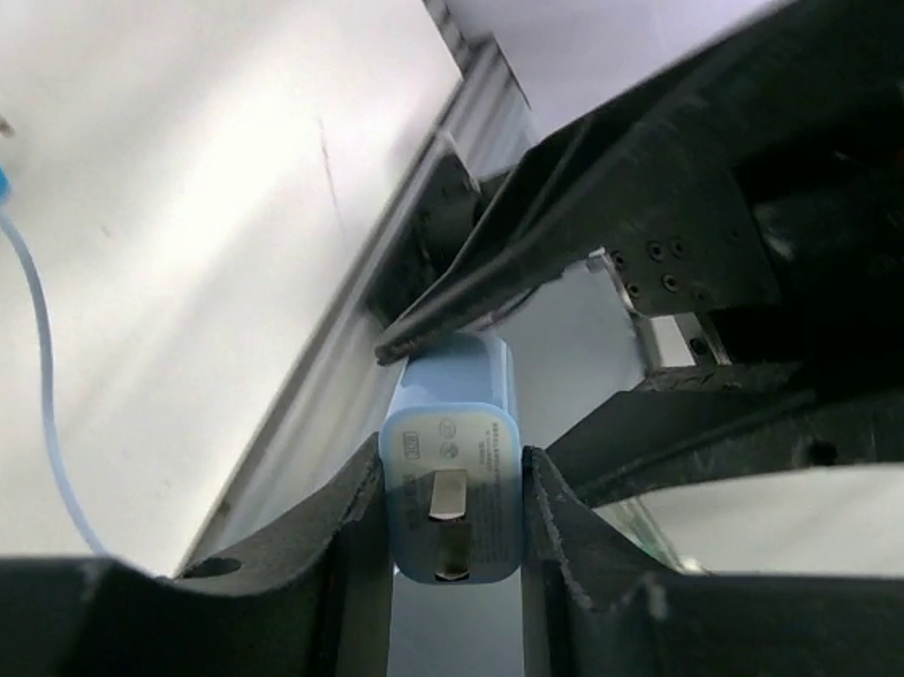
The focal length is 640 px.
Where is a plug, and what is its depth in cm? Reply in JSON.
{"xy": [448, 440], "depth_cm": 12.0}
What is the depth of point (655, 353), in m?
1.051
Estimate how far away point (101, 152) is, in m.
0.329
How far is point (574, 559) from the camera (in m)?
0.080
